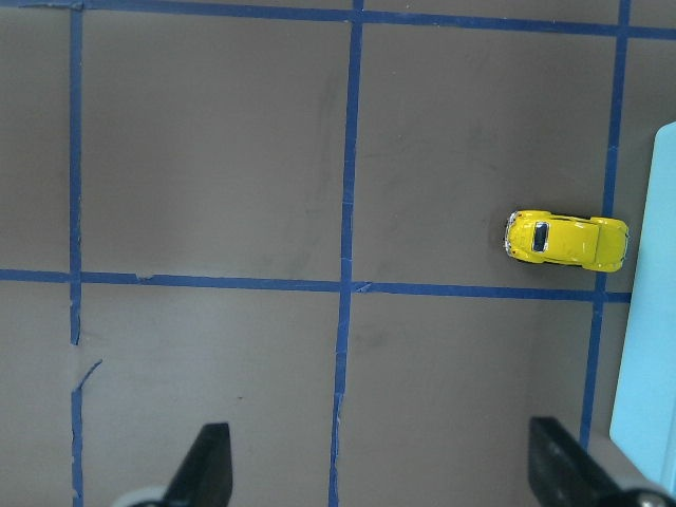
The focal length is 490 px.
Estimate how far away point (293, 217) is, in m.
0.44
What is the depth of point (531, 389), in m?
0.47
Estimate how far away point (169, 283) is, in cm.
44.8
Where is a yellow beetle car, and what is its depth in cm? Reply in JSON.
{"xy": [539, 237], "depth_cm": 41.9}
